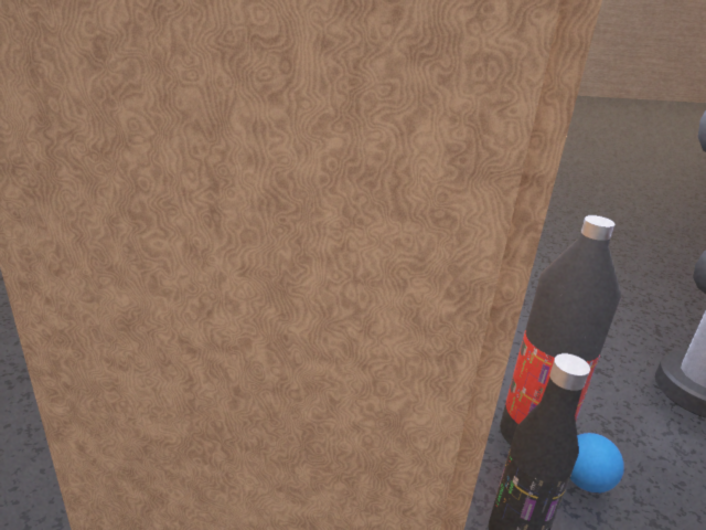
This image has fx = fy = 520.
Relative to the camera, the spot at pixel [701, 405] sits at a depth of 75.3 centimetres.
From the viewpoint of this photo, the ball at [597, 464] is 59.5 centimetres away.
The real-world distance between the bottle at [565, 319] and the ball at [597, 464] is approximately 17.3 centimetres.
